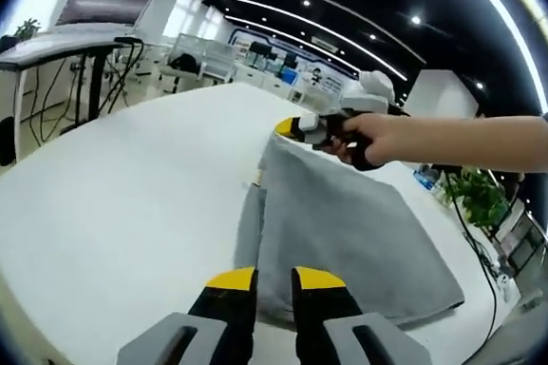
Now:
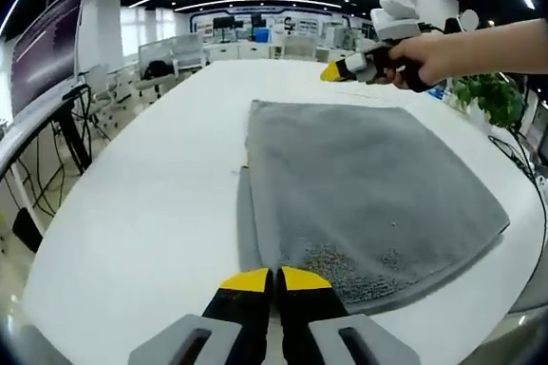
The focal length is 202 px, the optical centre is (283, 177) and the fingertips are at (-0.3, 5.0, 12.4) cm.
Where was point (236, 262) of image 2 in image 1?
[231, 265]
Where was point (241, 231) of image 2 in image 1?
[241, 239]
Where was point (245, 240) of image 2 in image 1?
[243, 248]
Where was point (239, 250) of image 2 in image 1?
[236, 255]
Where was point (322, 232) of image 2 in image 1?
[315, 259]
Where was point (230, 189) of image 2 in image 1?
[237, 200]
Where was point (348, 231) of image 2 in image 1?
[334, 265]
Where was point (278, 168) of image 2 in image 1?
[283, 197]
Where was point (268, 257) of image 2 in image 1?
[262, 268]
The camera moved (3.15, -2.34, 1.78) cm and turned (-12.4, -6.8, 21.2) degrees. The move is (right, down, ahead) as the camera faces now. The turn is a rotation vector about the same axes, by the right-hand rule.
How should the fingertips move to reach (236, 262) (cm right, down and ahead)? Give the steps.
Match in image 1: (231, 265)
Lens distortion: small
Without the rotation = (231, 265) rotated by (12.4, 6.8, -21.2) degrees = (283, 224)
Parallax in x = 283 - 236 = 47 px
Pixels from centre = 283 - 283 = 0 px
Depth = (focal length × move right - pixels from centre × move ahead) / parallax = (202 × 3.15 - 0 × 1.78) / 47 = (636.3 - 0) / 47 = 636.3 / 47 = 13.5 cm
Right of the camera ≈ -3.4 cm
Down from the camera ≈ 6.2 cm
From the fingertips = (right, down, depth) - fingertips = (-3.4, 6.2, 13.5) - (-0.3, 5.0, 12.4) = (-3.1, 1.2, 1.1) cm
Would the fingertips close on that exact spot? maybe
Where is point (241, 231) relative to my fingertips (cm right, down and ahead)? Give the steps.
Match in image 1: (241, 239)
Lens distortion: small
Without the rotation = (241, 239) rotated by (12.4, 6.8, -21.2) degrees = (282, 200)
Parallax in x = 282 - 241 = 41 px
Pixels from centre = 282 - 283 = -1 px
Depth = (focal length × move right - pixels from centre × move ahead) / parallax = (202 × 3.15 - (-1) × 1.78) / 41 = (636.3 - (-1.78)) / 41 = 638.08 / 41 = 15.6 cm
Right of the camera = (x - centre x) × depth / focal length = (241 - 283) × 15.6 / 202 = -3.2 cm
Down from the camera = (y - centre y) × depth / focal length = (231 - 177) × 15.6 / 202 = 4.2 cm
From the fingertips = (right, down, depth) - fingertips = (-3.2, 4.2, 15.6) - (-0.3, 5.0, 12.4) = (-2.9, -0.8, 3.2) cm
Would the fingertips close on that exact spot? no
